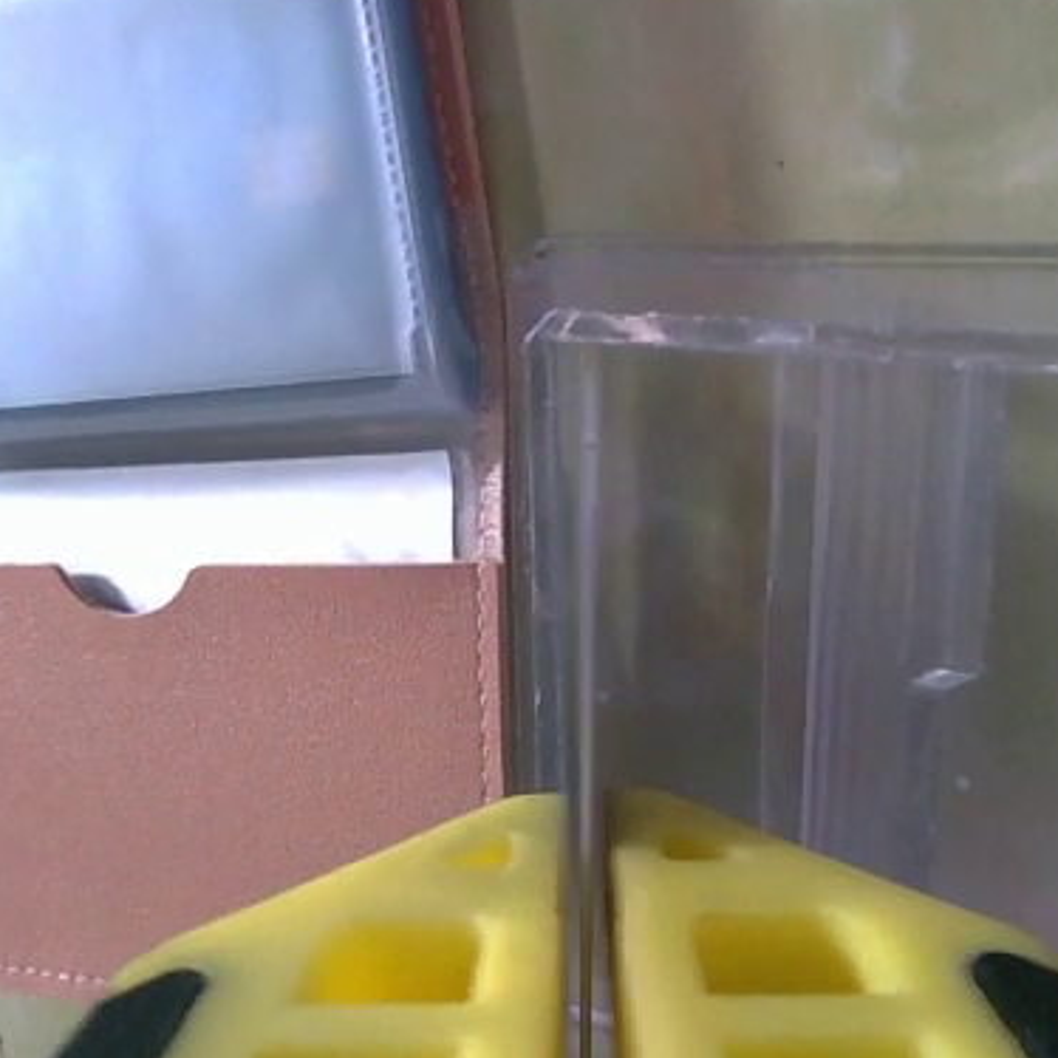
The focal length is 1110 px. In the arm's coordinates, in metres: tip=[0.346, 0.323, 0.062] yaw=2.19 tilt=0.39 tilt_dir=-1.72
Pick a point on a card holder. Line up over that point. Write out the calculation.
Card holder: pixel (134, 437)
Where the gripper would land: (688, 646)
Error right in the image: about -0.070 m
Error up in the image: about 0.026 m
Image right, in the arm's axes = (cos(yaw), sin(yaw)) = (cos(2.19), sin(2.19)) = (-0.580, 0.814)
Image up, in the arm's axes = (-sin(yaw), cos(yaw)) = (-0.814, -0.580)
Move = error right * image right + error up * image up = -0.070 * (-0.580, 0.814) + 0.026 * (-0.814, -0.580) = (0.019, -0.072) m
Target = tip + move = (0.346, 0.323) + (0.019, -0.072) = (0.365, 0.251) m
Distance to move = sqrt(0.019^2 + (-0.072)^2) = 0.074 m
Lined up before the move (within 0.02 m)? 0.074 >= 0.02, so no
